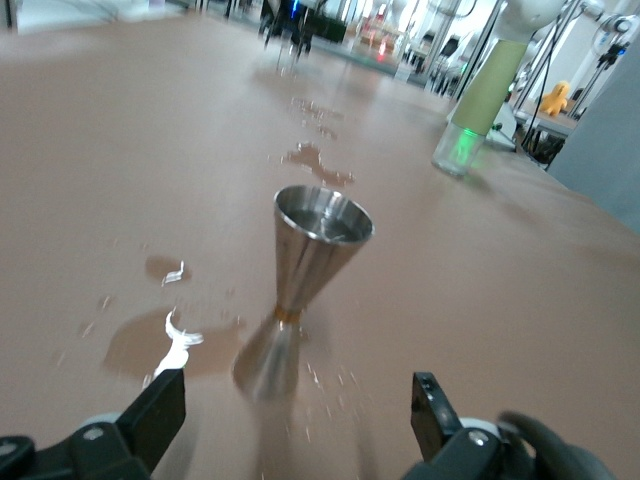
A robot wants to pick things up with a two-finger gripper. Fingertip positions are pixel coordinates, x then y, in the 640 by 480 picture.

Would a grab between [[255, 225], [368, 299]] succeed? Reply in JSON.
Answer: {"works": true}

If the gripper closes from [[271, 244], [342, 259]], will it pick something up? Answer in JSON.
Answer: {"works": false, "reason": "too_narrow"}

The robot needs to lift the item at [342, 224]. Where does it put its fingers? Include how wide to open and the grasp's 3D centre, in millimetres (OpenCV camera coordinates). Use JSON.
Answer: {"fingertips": [[241, 236], [374, 284]], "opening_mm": 70, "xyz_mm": [-7, 8, 192]}

